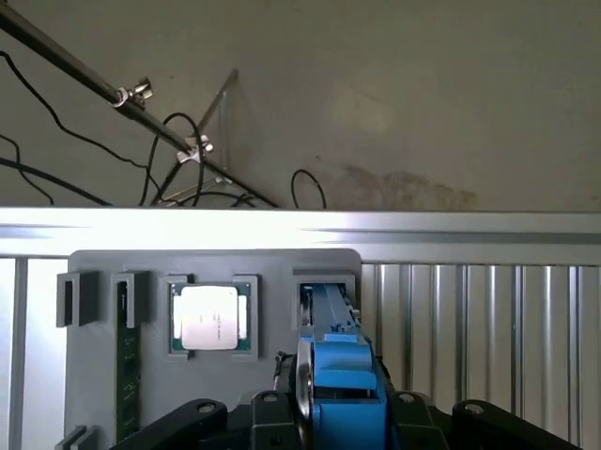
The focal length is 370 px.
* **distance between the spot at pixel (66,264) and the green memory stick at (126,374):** 9 cm
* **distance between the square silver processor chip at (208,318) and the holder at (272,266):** 5 cm
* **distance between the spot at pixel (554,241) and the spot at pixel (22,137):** 140 cm
